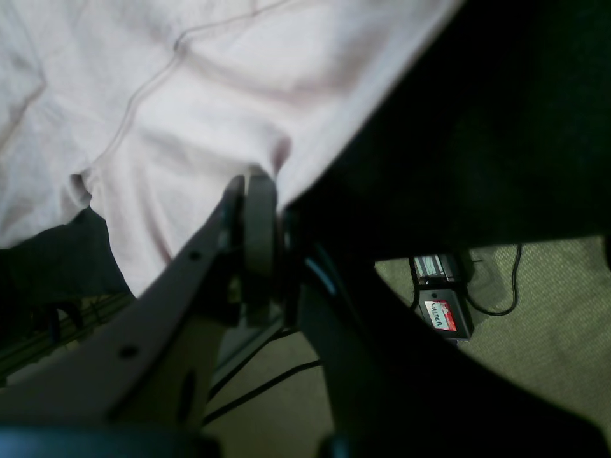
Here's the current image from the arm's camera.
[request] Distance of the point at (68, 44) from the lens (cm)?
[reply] 16.3 centimetres
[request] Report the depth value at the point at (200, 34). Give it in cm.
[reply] 11.3 centimetres
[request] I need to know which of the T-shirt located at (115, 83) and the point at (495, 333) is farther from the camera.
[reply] the point at (495, 333)
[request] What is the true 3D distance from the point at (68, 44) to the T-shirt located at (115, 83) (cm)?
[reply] 4.1 centimetres
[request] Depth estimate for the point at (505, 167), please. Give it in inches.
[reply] 3.5 inches
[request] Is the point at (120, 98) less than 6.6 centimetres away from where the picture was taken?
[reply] no
